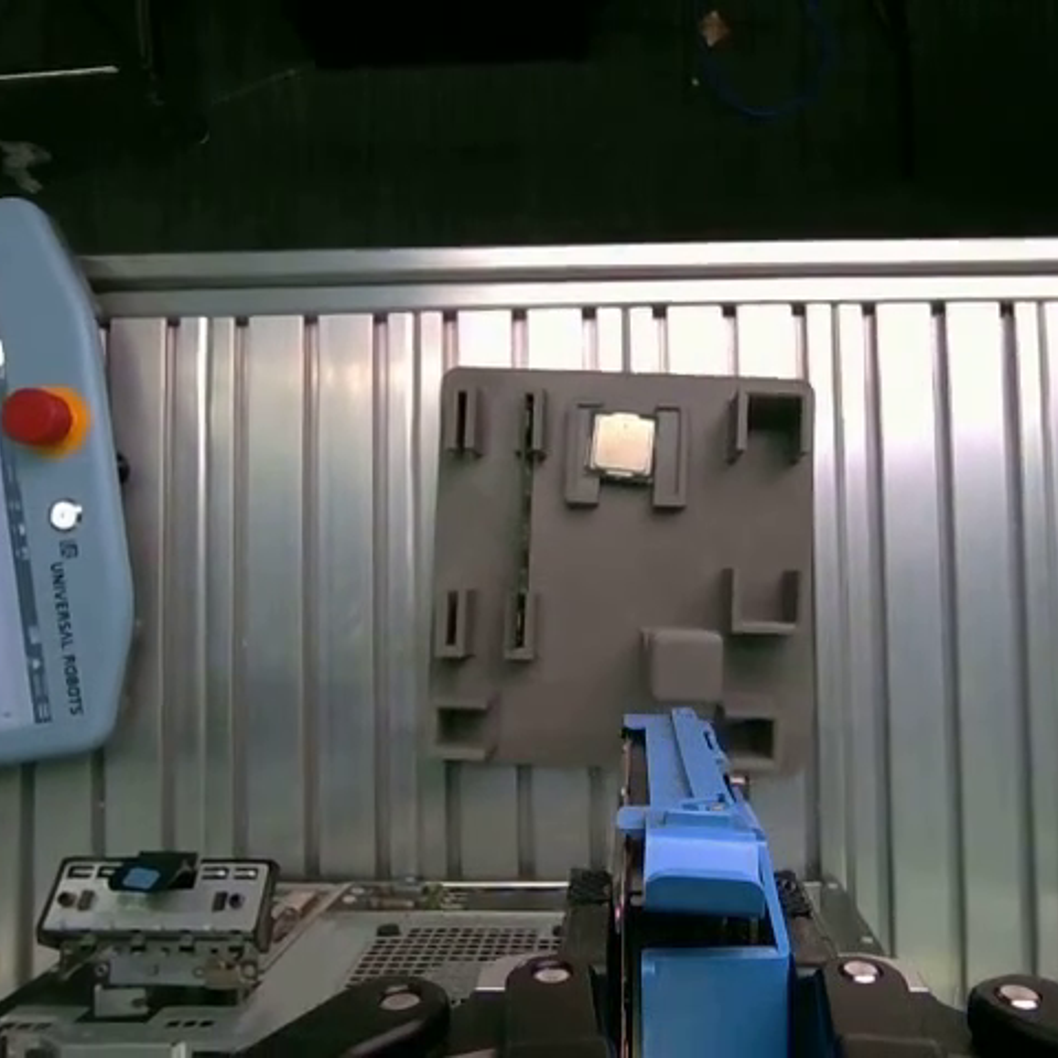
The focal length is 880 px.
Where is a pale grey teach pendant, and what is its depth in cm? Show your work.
Pixel: (9, 488)
Opposite edges: (34, 206), (34, 761)
Size in pixels = 761 - 206 = 555 px
Real size ~ 29.0 cm
Depth = focal length * real size / size in pixels = 880 * 29.0 / 555 = 46.0 cm
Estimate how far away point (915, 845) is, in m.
0.483
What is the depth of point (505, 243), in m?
1.324
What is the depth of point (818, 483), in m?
0.492
